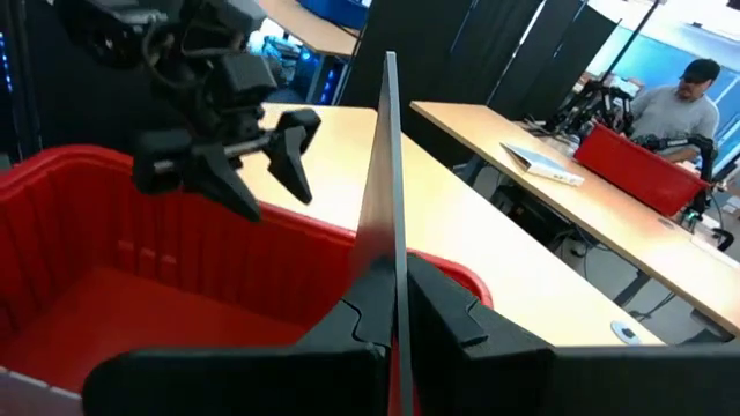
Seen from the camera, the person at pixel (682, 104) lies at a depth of 2531mm.
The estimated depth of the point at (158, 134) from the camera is 310mm.
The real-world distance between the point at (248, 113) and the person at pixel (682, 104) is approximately 3192mm.
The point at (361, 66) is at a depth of 1888mm.
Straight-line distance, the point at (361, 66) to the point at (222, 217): 1579mm.
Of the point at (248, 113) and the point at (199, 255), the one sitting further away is the point at (199, 255).
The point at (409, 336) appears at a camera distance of 86mm.
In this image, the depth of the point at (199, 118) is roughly 359mm.
